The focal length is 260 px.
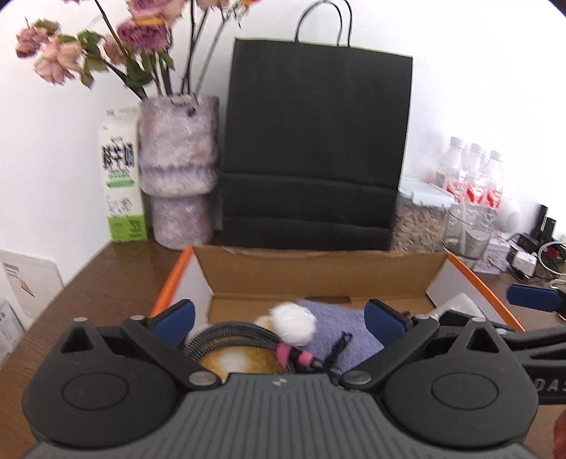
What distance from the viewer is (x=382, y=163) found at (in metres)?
0.341

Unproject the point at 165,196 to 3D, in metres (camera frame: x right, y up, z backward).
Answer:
(-0.169, 0.059, -0.357)

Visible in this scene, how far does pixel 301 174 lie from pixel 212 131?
0.478ft

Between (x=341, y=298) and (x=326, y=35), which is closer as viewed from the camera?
(x=341, y=298)

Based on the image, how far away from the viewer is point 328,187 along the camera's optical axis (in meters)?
0.363

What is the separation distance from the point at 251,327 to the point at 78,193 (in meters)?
0.567

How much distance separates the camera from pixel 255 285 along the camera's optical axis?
0.999 ft

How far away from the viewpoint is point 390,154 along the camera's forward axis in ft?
1.092

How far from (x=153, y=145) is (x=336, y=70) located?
0.273 meters

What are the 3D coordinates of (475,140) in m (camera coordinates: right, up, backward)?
(0.412, 0.204, -0.420)

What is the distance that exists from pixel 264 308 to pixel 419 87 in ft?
1.528

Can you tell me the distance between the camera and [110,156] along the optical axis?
13.85 inches

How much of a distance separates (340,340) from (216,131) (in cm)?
33.4

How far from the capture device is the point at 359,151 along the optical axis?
0.339 metres

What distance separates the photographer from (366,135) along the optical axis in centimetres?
32.8

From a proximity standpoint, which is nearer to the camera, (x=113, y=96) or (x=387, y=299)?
(x=387, y=299)

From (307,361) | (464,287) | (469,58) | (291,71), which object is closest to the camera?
(307,361)

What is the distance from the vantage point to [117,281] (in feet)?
1.045

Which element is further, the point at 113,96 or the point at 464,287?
the point at 113,96

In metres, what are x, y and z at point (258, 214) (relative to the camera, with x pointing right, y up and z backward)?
(-0.032, 0.032, -0.383)

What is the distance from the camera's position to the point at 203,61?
371 mm

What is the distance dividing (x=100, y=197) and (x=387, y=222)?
572 mm

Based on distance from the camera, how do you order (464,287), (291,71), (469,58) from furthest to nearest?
(469,58) → (291,71) → (464,287)
